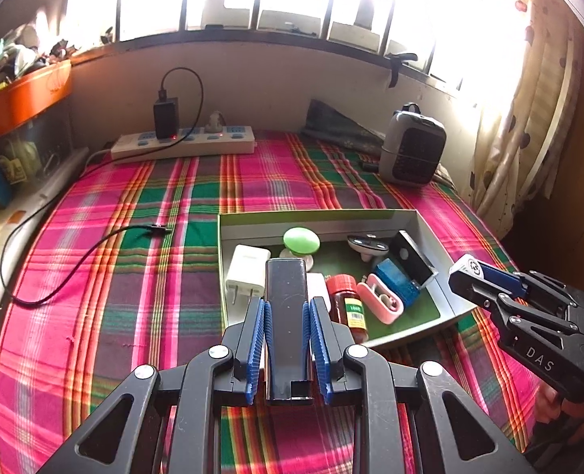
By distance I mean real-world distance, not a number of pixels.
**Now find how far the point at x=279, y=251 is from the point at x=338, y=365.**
0.186 meters.

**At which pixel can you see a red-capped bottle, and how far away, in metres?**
x=351, y=309, 0.178 meters

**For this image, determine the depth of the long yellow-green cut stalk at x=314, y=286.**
Not in frame.

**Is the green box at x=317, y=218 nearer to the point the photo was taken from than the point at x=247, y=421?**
No.

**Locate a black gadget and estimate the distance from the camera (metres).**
x=409, y=255, 0.251 meters

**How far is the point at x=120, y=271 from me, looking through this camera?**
0.200 meters.

